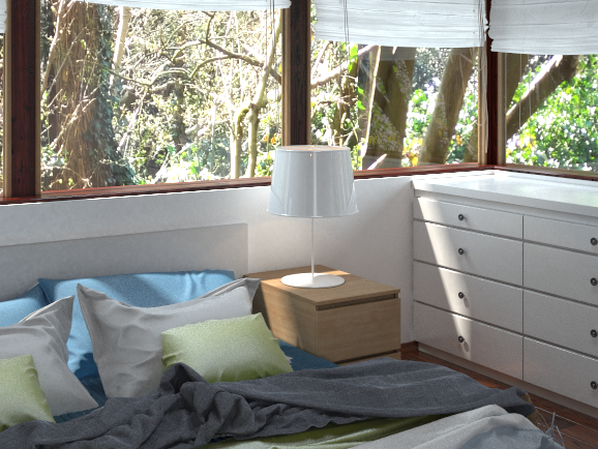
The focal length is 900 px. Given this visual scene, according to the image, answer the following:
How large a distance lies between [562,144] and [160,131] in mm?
2131

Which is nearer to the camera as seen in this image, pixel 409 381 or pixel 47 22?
pixel 409 381

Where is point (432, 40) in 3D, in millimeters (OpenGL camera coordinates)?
(728, 990, -4819)

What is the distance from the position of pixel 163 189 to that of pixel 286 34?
1.00 meters

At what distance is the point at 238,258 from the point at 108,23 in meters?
1.20

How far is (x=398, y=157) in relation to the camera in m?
4.83

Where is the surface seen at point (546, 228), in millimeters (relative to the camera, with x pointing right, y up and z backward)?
(1074, -9, -3991)

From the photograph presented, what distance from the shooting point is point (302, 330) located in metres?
3.81

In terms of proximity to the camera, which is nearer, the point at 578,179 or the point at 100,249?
the point at 100,249

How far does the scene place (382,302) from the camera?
3.88m

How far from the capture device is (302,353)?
3.76 metres

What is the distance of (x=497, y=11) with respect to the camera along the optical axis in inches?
193

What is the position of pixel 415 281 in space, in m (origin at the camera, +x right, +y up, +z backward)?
(0.60, -0.29, -4.77)

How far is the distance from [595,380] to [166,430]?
6.56 feet

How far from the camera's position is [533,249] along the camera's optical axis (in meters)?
4.07

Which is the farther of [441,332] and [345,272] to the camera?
[441,332]

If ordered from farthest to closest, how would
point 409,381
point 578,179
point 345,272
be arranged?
point 578,179
point 345,272
point 409,381

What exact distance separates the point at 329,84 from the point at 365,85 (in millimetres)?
231

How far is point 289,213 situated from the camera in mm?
3849

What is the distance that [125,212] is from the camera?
3.87 m

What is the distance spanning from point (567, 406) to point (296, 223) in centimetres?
142

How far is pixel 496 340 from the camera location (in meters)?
4.33

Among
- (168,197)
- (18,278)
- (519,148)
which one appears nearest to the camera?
(18,278)
